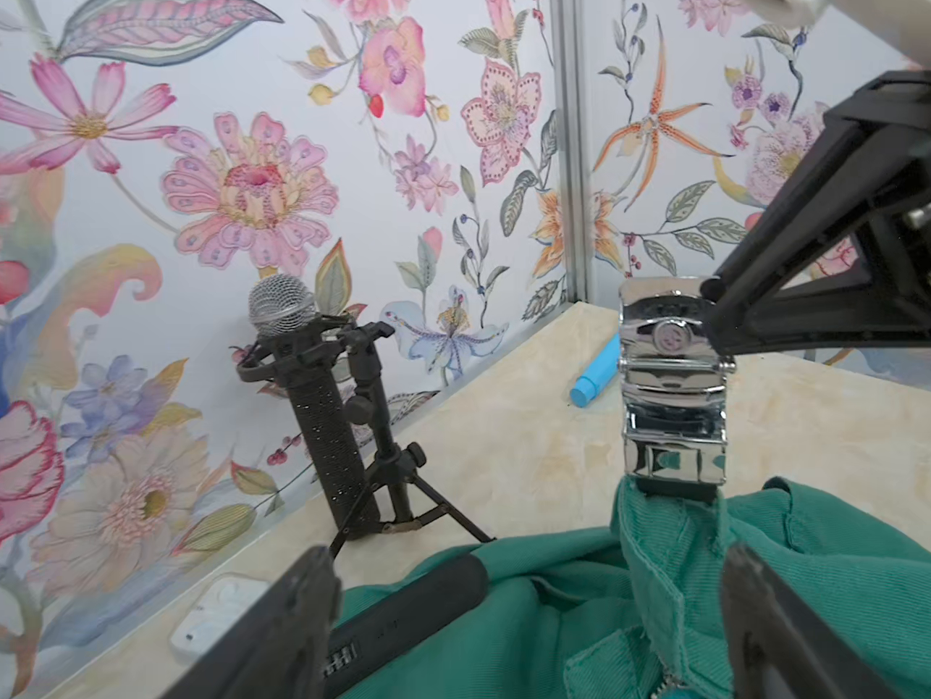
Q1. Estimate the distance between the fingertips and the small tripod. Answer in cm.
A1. 34.2

